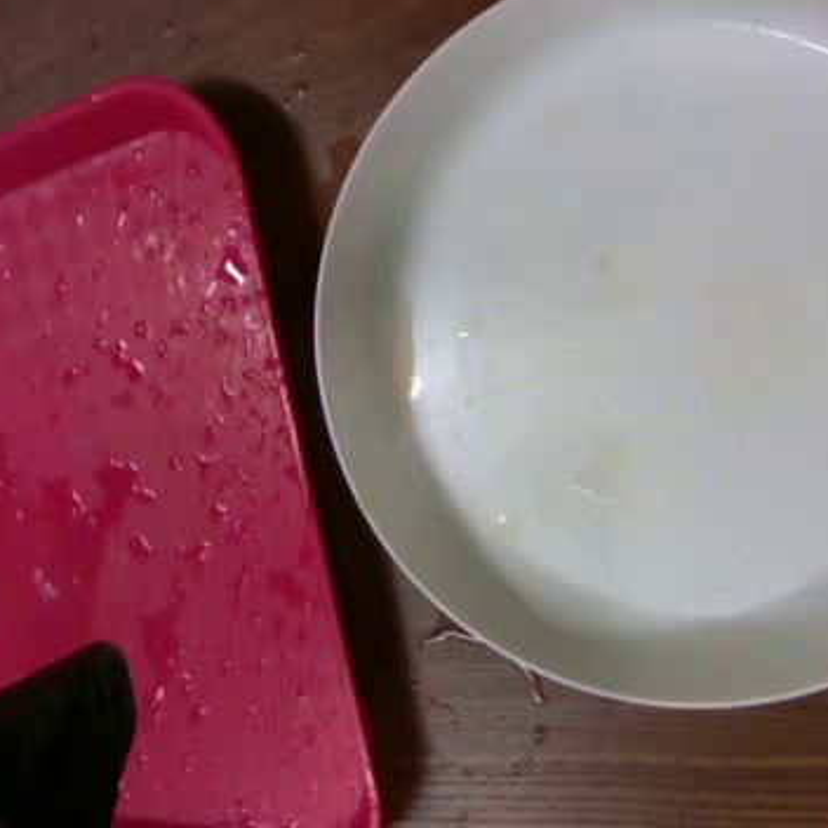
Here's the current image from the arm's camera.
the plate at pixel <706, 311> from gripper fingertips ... 13.7 cm
